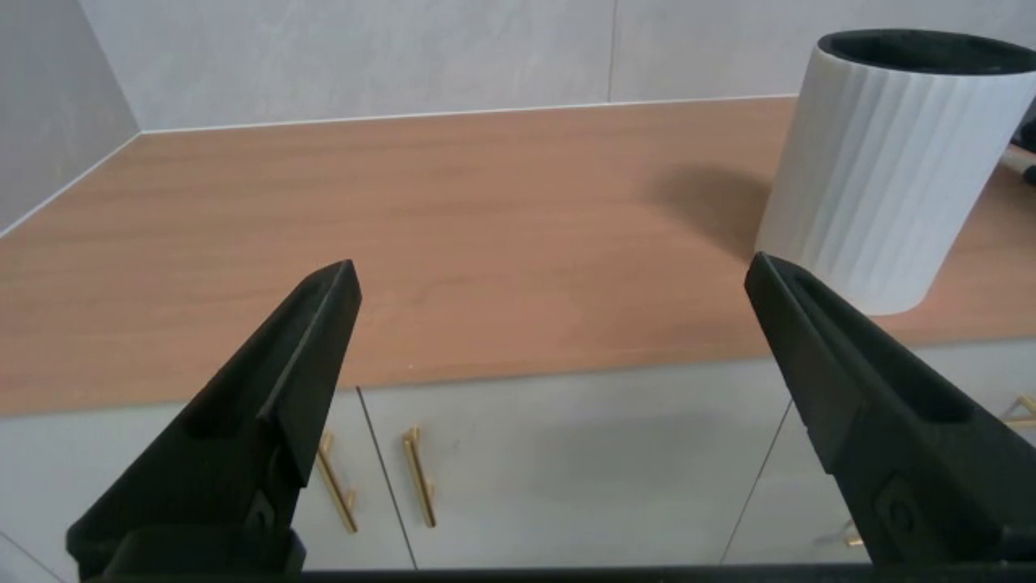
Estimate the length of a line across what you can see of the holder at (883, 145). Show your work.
Actual size ≈ 15.1 cm
Opposite edges: (799, 99), (978, 197)
Size in the image = √((978 - 799)² + (197 - 99)²) = 204 px
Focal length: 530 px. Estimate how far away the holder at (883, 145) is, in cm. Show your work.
Depth = focal length · actual size / size in the image = 530 · 15.1 / 204 = 39.2 cm
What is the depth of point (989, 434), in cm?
7.5
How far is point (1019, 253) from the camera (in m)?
0.527
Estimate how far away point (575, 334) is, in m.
0.439
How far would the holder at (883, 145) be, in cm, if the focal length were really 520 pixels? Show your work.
Depth = focal length · actual size / size in the image = 520 · 15.1 / 204 = 38.5 cm
